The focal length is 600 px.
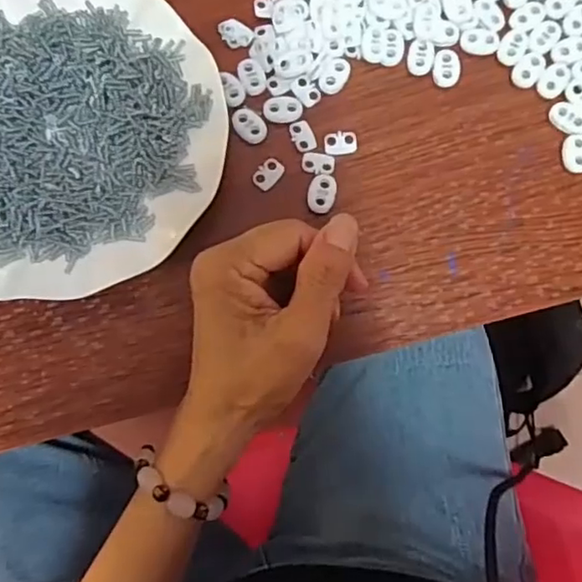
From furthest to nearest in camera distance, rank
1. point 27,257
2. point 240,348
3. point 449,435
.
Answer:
point 449,435 → point 27,257 → point 240,348

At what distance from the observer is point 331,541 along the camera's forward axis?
17.61 inches

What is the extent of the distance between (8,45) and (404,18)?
0.23 meters

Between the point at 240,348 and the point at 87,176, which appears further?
the point at 87,176

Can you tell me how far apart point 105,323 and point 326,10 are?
22.3 cm

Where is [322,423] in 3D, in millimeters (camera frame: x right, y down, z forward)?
(22, 102, 476)

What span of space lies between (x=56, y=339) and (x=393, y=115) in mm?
235

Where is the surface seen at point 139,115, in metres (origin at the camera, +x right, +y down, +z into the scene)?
(-0.087, -0.099, 0.330)

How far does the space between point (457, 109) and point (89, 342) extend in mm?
254

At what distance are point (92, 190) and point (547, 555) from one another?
40.9cm

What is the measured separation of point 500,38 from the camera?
36.2 cm

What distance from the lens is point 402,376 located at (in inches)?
17.46

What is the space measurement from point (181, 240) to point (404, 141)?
0.476 ft

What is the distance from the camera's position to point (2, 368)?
1.068 feet

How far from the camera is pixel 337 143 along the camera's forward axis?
35.0 cm

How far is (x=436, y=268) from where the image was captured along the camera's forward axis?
34.8 cm

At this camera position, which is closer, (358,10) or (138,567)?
(138,567)

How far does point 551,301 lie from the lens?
0.35 meters

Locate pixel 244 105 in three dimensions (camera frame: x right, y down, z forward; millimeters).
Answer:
(-29, -110, 350)

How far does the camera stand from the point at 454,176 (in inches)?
14.12

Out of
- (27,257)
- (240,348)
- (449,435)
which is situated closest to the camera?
(240,348)

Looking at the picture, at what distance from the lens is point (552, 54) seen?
1.189 feet
